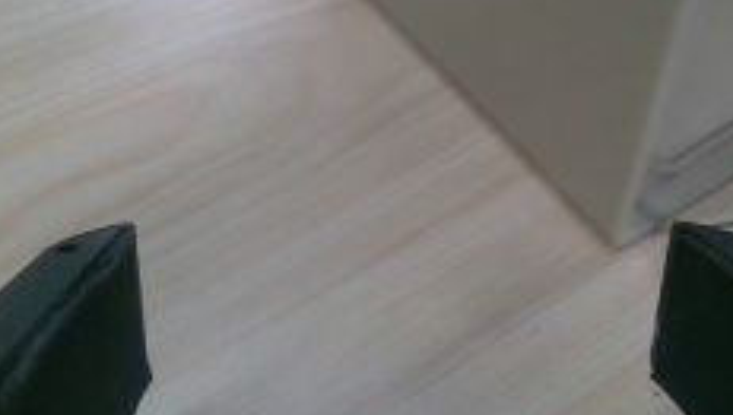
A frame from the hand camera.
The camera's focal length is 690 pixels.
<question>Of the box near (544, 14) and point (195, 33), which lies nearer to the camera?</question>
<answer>box near (544, 14)</answer>
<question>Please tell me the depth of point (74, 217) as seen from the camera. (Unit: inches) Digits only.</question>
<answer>5.7</answer>
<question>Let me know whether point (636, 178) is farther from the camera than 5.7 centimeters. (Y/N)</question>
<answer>Y</answer>
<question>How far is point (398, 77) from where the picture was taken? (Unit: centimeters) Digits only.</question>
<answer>17.5</answer>
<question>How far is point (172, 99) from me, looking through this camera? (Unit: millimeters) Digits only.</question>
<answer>166</answer>
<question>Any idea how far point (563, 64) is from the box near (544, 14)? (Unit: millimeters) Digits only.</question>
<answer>11</answer>
